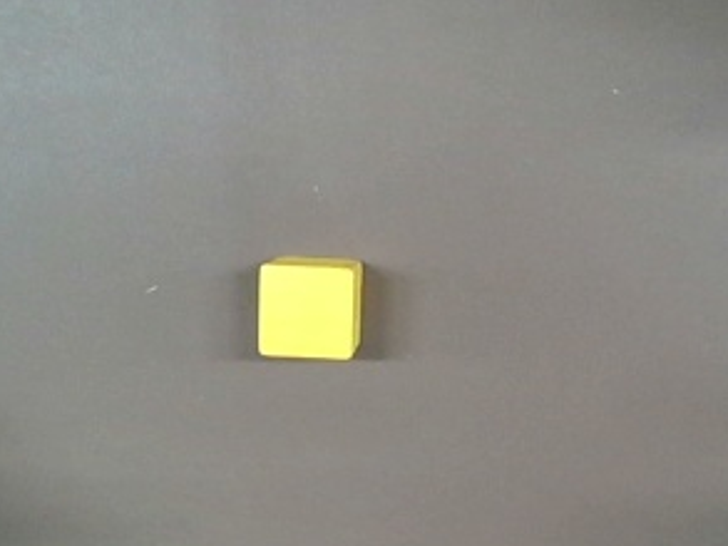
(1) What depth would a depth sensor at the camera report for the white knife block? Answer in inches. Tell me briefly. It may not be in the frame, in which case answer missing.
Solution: missing
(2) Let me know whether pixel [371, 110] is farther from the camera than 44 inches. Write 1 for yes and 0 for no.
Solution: 0
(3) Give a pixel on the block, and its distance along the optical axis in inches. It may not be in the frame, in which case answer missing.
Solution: [306, 306], 20.3 inches
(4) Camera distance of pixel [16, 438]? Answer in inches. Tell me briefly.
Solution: The camera sees pixel [16, 438] at a depth of 23.2 inches.
